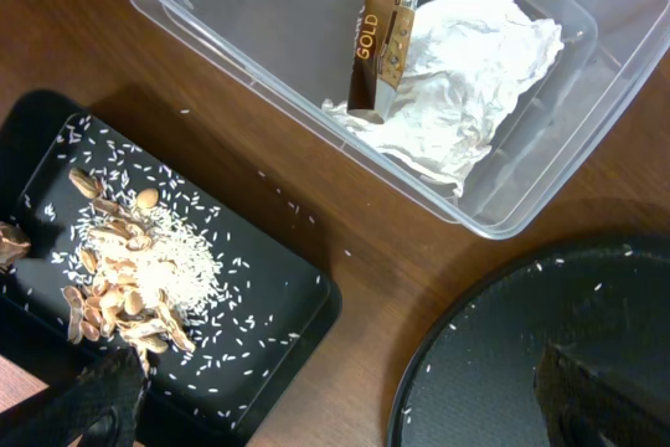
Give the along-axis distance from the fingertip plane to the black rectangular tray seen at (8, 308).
0.192 m.

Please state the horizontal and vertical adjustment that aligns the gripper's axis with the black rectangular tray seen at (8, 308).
Left by 0.275 m, down by 0.134 m.

